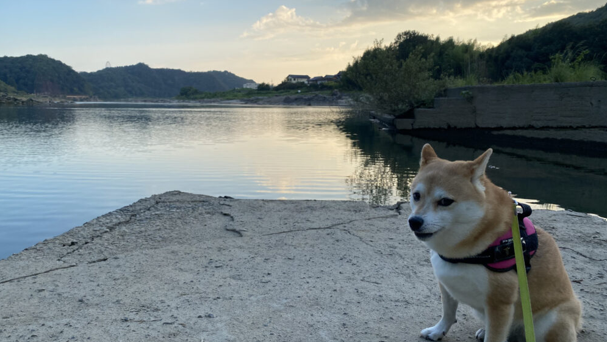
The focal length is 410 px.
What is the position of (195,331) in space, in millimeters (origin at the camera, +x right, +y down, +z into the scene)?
(-714, 1059, 2679)

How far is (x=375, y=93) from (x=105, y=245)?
713 inches

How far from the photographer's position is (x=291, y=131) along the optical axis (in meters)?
21.5

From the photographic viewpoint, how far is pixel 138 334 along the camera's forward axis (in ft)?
8.67

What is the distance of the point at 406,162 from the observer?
11445 millimetres

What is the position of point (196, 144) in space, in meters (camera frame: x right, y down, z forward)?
(-4.12, -1.02, 15.53)

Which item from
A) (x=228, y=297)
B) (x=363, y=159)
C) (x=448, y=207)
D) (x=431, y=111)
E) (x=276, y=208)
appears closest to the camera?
(x=448, y=207)

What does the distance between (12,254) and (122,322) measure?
8.85 ft

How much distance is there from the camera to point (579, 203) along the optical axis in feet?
23.1

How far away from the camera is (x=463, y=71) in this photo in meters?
27.9

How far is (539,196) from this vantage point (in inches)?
297

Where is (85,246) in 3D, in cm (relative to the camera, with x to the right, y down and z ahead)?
(-239, 82, 442)

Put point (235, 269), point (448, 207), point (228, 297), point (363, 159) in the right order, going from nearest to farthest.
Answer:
point (448, 207) → point (228, 297) → point (235, 269) → point (363, 159)

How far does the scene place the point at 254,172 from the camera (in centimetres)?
1020

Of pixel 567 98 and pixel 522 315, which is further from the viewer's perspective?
pixel 567 98

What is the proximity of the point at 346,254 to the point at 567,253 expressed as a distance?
88.8 inches

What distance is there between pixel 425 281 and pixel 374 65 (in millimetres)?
18590

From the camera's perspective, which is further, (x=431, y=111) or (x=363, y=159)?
(x=431, y=111)

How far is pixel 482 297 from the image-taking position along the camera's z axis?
82.6 inches

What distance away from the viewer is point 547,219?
5.36 metres

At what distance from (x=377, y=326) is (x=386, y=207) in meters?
3.37

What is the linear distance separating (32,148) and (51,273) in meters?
12.4
